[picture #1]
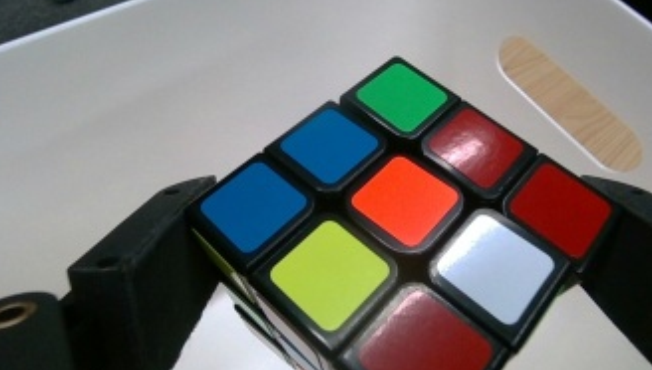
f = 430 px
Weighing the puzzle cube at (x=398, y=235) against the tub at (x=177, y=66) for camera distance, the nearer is the puzzle cube.
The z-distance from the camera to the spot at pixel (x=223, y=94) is 19.0cm.
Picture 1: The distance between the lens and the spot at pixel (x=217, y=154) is 21.7cm.
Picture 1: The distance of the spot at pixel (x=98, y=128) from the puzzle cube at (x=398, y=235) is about 13.5cm.
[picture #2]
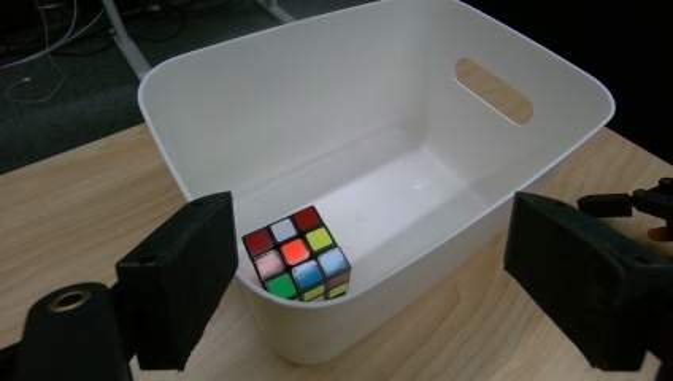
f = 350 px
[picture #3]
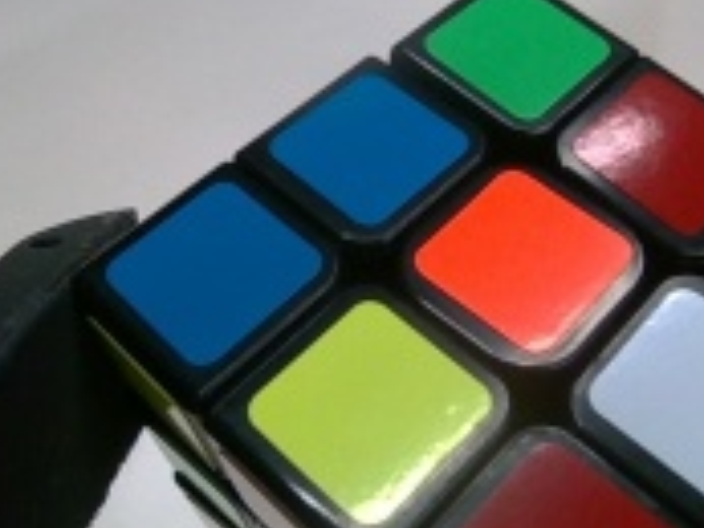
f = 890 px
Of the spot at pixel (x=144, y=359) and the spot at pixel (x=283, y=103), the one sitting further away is the spot at pixel (x=283, y=103).
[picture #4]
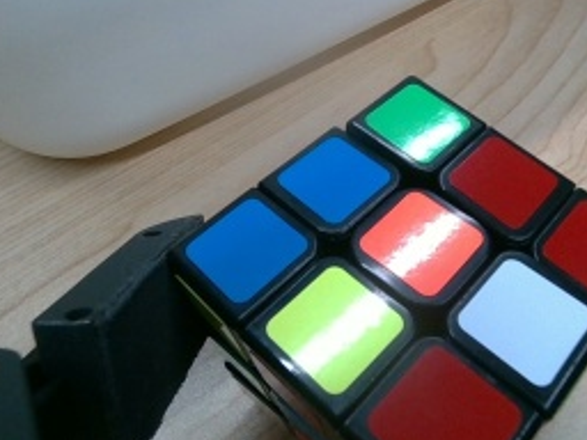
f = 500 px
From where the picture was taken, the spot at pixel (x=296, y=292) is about 7.3cm away.
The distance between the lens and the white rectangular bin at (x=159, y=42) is 14.0cm.
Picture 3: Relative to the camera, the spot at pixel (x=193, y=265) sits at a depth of 8.0cm.
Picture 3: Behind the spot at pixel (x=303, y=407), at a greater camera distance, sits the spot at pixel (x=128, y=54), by 13.5cm.
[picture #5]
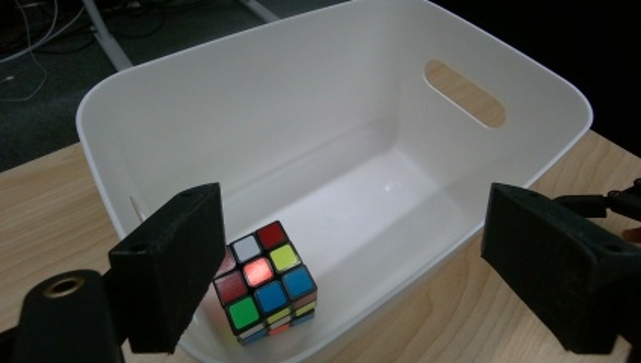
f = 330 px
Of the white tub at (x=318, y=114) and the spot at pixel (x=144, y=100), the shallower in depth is the spot at pixel (x=144, y=100).
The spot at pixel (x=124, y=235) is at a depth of 12.0cm.
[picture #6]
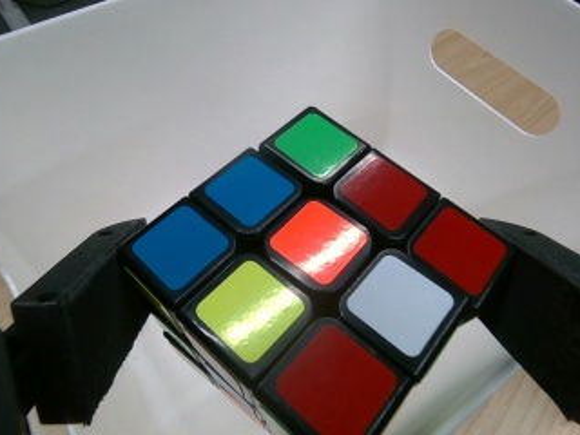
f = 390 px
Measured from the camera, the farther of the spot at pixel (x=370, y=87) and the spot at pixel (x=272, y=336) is the spot at pixel (x=370, y=87).
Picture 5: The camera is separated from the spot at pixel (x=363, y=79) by 31.5cm.
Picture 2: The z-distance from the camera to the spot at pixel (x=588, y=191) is 37.1cm.
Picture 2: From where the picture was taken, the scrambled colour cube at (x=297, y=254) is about 22.9cm away.
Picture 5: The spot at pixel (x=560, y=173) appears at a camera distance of 36.6cm.
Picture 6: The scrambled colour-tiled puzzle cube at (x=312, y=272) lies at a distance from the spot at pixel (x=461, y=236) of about 3.2cm.
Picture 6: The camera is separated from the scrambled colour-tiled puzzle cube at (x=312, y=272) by 7.5cm.
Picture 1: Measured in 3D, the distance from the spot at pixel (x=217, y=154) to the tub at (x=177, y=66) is 5.9cm.
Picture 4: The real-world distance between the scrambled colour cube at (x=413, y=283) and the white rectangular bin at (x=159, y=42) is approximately 10.5cm.
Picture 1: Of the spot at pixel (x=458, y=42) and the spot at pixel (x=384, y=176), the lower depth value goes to the spot at pixel (x=384, y=176).
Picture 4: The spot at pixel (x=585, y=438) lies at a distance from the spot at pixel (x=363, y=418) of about 9.0cm.
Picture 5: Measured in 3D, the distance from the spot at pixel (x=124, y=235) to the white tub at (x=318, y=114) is 22.2cm.
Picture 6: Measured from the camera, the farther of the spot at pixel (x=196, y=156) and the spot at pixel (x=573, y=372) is the spot at pixel (x=196, y=156).
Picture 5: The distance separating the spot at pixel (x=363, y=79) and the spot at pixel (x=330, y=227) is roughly 14.5cm.
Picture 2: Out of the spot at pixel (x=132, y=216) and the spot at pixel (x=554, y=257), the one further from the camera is the spot at pixel (x=132, y=216).
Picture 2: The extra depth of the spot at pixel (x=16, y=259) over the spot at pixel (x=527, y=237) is 19.1cm.
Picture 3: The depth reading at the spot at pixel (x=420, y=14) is 25.8cm.
